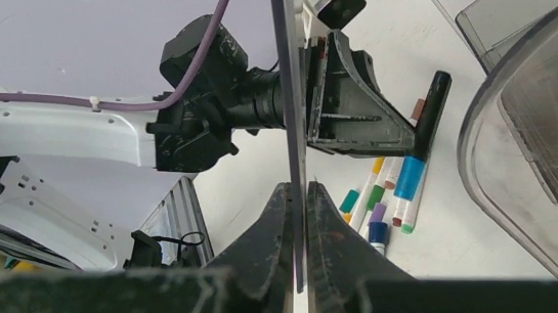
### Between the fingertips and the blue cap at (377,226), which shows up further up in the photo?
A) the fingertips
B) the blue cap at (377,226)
A) the fingertips

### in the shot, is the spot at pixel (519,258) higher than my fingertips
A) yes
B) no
B) no

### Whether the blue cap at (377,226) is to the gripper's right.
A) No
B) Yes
B) Yes

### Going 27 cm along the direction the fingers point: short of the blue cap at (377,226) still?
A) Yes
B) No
B) No

